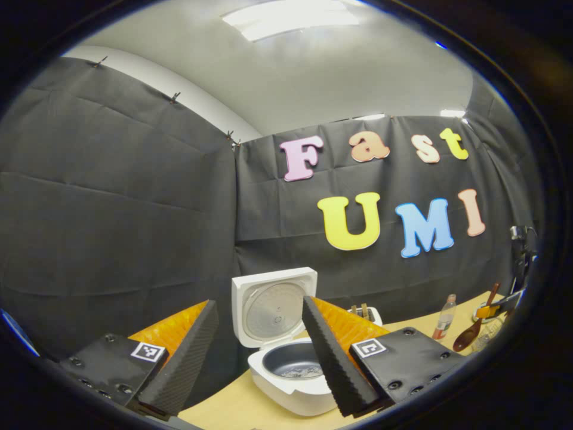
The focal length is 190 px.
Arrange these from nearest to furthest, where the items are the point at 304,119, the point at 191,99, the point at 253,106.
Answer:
the point at 191,99 < the point at 253,106 < the point at 304,119

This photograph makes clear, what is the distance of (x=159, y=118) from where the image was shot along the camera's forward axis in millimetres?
680

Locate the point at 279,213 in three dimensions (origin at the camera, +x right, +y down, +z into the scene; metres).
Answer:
(-0.043, -0.010, 1.102)

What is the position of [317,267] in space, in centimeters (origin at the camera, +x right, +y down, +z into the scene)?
(17.1, 31.2, 95.8)

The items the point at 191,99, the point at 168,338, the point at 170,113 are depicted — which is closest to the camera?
the point at 168,338

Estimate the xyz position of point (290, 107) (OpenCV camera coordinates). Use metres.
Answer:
(0.131, -1.849, 2.484)

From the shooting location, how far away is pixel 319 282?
3.059 feet

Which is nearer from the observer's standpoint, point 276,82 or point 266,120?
point 276,82

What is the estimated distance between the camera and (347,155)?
109.1 centimetres

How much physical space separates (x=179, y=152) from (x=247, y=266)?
0.818 meters

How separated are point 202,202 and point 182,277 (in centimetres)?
47.4

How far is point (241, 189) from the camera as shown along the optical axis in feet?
4.053

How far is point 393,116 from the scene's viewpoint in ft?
3.495

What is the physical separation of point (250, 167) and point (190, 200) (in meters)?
0.543

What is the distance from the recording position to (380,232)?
0.922 metres

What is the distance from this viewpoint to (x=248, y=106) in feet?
7.869

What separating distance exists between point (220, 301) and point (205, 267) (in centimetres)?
25.3

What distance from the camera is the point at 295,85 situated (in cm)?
197.5

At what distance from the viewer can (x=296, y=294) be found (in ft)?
1.546

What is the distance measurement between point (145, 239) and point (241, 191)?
2.440ft

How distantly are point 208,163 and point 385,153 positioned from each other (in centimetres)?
110.6

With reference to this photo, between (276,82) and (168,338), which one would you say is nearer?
(168,338)

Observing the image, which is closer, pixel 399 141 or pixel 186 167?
pixel 186 167
